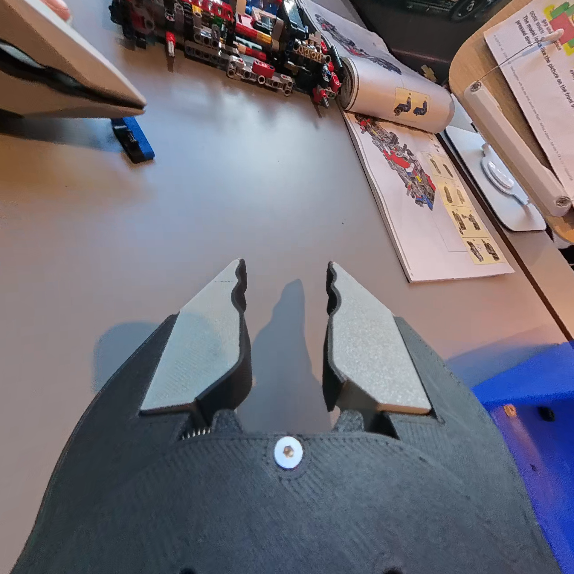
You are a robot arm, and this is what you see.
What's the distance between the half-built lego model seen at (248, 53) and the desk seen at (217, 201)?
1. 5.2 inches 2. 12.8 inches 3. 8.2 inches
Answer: 3
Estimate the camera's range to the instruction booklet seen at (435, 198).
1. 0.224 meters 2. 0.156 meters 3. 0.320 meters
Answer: 3
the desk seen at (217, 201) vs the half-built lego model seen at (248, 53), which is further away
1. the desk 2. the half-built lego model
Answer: 2
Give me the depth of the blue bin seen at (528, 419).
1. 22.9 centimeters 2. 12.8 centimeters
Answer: 1
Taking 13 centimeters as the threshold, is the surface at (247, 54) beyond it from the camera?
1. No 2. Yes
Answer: 2
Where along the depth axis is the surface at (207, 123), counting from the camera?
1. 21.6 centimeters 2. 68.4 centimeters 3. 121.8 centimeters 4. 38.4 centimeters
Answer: 1
